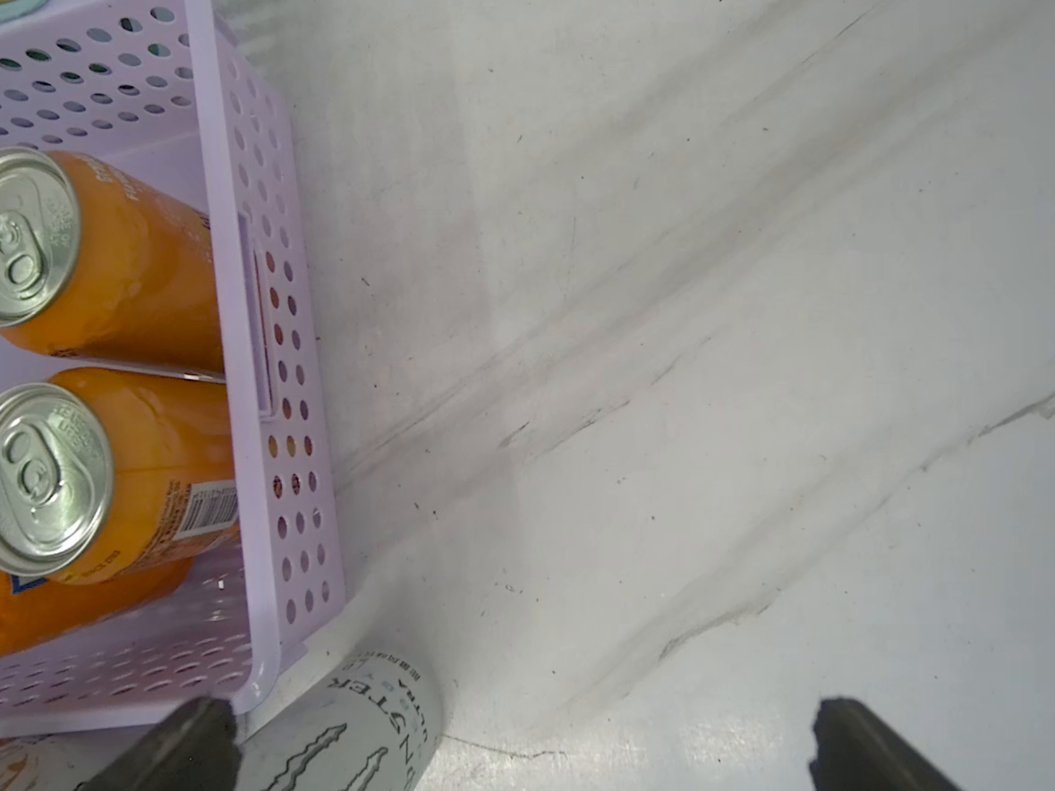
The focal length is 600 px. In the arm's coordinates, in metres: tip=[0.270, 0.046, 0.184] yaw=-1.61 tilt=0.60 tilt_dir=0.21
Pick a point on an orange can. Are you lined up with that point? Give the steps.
Orange can: at (96, 490)
Spot straight below the gripper: (594, 562)
Error right in the picture ≈ -0.140 m
Error up in the picture ≈ 0.032 m
Picture right, in the arm's axes = (cos(yaw), sin(yaw)) = (cos(-1.61), sin(-1.61)) = (-0.039, -0.999)
Picture up, in the arm's axes = (-sin(yaw), cos(yaw)) = (0.999, -0.039)
Move = error right × picture right + error up × picture up = -0.140 × (-0.039, -0.999) + 0.032 × (0.999, -0.039) = (0.037, 0.139) m
New position = tip + move = (0.270, 0.046) + (0.037, 0.139) = (0.307, 0.185) m
Length of the move = √(0.037² + 0.139²) = 0.144 m
Lined up (within 0.02 m)? 0.144 ≥ 0.02, so no
